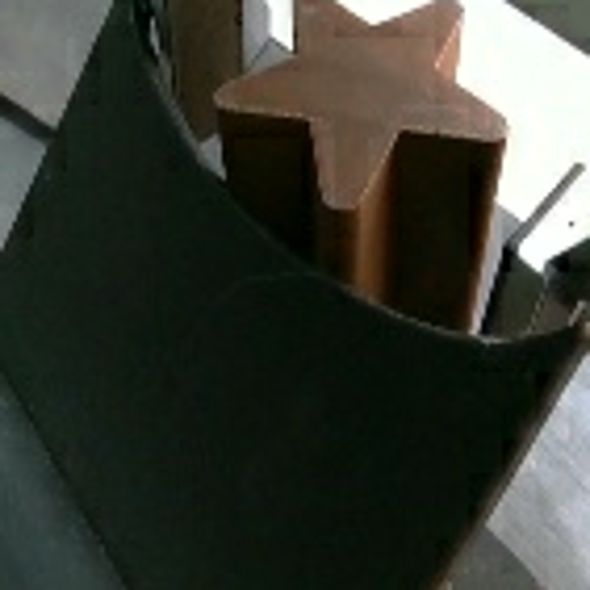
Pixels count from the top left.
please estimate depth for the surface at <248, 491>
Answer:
11.3 centimetres.
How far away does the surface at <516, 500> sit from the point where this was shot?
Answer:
32.6 centimetres.
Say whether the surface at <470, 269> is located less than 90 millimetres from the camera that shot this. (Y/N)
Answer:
N.
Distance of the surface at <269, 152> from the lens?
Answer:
12.6 centimetres.
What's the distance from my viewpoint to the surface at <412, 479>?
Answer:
9.9 centimetres.
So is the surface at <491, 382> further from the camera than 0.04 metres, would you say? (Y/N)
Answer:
Y.
